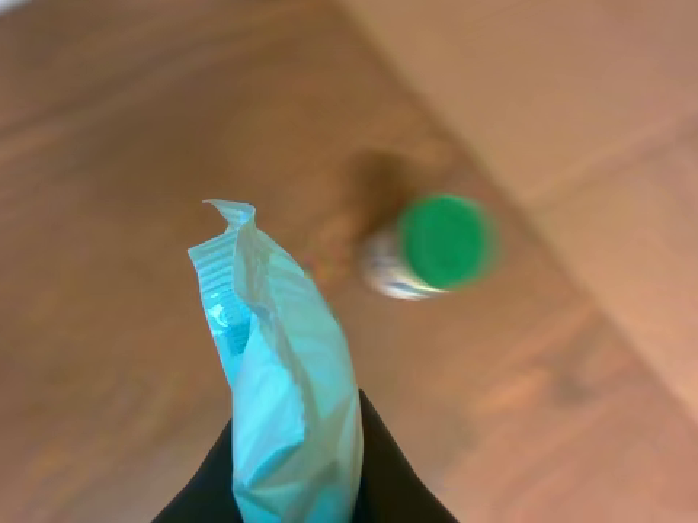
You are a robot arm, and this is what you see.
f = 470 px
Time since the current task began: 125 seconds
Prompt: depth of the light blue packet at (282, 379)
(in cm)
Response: 7.4 cm

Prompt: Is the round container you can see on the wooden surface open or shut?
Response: Shut

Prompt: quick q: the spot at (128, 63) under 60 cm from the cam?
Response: yes

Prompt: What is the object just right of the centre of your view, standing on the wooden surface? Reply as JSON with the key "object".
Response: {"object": "small container with a green lid"}

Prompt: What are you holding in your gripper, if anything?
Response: A light blue packet

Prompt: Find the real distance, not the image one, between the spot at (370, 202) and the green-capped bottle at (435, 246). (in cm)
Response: 10.2 cm

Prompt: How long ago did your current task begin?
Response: 125 seconds ago

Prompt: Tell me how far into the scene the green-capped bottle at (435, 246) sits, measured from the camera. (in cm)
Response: 34.1 cm

